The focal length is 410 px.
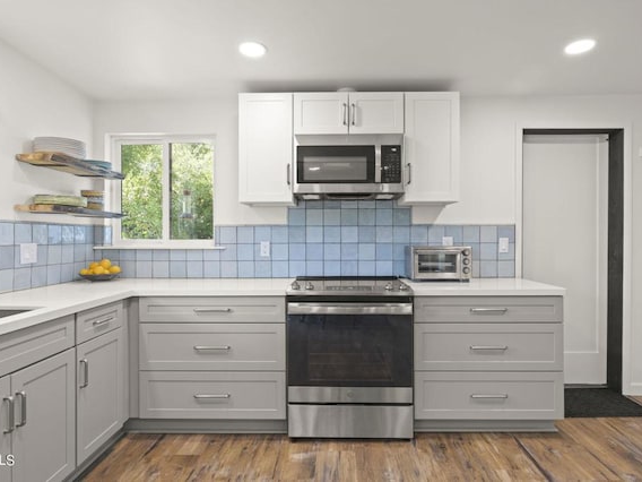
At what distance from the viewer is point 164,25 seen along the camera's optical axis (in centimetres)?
207

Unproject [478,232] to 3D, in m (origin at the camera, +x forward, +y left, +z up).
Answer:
(3.03, -1.18, 0.06)

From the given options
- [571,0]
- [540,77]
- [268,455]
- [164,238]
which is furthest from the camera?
[164,238]

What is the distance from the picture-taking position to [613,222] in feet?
10.00

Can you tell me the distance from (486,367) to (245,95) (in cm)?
229

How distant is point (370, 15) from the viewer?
196cm

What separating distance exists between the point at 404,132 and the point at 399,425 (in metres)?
1.81

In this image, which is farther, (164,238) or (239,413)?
(164,238)

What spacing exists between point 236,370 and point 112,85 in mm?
2111

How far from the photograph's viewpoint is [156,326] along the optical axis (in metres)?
2.43

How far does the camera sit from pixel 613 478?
1.97m

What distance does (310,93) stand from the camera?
2.70 meters

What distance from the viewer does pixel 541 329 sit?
7.83 feet

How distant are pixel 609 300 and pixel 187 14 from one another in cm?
344

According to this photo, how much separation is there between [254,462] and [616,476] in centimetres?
181

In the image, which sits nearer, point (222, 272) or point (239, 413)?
point (239, 413)

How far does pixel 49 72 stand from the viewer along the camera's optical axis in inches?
103

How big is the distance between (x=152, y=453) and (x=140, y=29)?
7.41ft

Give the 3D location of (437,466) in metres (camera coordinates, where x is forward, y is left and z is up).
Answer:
(2.09, -0.60, -1.16)

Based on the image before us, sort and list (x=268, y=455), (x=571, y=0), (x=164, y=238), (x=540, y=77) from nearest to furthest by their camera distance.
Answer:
1. (x=571, y=0)
2. (x=268, y=455)
3. (x=540, y=77)
4. (x=164, y=238)

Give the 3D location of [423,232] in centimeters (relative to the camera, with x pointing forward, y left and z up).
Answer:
(304, -77, 6)

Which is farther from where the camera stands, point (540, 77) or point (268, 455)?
point (540, 77)

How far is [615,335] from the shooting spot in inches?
119
